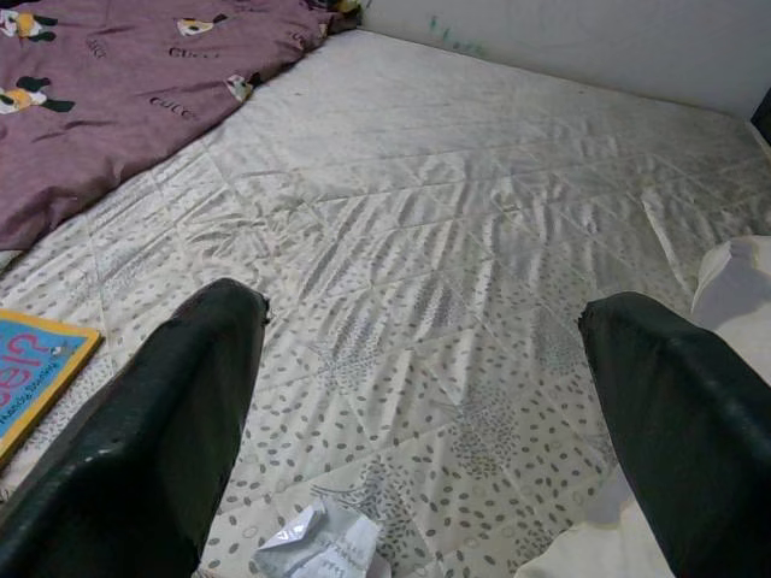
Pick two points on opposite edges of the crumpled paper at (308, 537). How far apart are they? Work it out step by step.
Actual size ~ 8.3 cm
Edges: (271, 537), (377, 537)
Size in pixels = 377 - 271 = 106 px
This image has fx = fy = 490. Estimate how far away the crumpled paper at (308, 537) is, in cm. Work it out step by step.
Distance = focal length * actual size / size in pixels = 490 * 8.3 / 106 = 38.4 cm
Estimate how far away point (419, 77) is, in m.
1.167
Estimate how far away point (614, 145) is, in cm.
103.4
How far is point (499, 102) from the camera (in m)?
1.121
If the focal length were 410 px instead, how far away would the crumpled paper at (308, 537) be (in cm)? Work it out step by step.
Distance = focal length * actual size / size in pixels = 410 * 8.3 / 106 = 32.1 cm
